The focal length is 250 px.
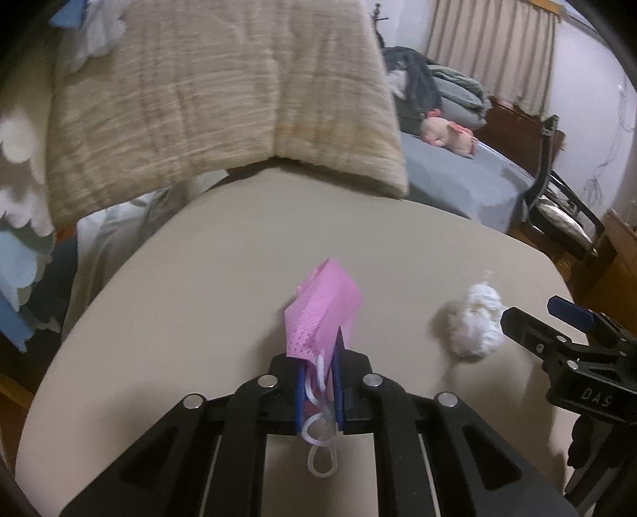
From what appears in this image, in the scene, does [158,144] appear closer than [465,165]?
Yes

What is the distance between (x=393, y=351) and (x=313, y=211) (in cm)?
16.5

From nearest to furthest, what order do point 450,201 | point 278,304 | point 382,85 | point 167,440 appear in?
point 167,440 → point 278,304 → point 382,85 → point 450,201

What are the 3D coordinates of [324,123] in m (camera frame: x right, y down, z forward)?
(0.007, -0.178, 0.256)

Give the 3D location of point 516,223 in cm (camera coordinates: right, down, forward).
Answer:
(124.9, -30.2, 114.0)

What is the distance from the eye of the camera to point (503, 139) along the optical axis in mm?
1547

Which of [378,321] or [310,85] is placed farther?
[310,85]

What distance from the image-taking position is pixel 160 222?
969mm

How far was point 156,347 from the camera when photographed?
12.9 centimetres

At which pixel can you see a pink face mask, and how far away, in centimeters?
(325,308), 10.5 centimeters

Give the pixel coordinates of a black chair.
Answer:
(557, 191)

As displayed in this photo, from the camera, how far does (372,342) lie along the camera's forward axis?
0.516 feet

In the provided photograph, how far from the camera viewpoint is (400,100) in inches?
38.52

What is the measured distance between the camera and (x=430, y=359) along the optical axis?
0.152 meters

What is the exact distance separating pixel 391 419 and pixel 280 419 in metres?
0.033

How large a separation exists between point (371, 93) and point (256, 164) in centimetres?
18.3

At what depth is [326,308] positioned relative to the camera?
10.5 centimetres

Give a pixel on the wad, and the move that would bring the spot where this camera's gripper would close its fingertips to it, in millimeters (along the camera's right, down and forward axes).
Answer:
(474, 326), offset (108, 4, 11)

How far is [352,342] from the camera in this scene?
0.155 metres

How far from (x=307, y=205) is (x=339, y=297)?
0.168 m

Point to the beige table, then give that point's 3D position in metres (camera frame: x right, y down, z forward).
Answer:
(223, 278), at (-0.073, 0.006, 0.177)
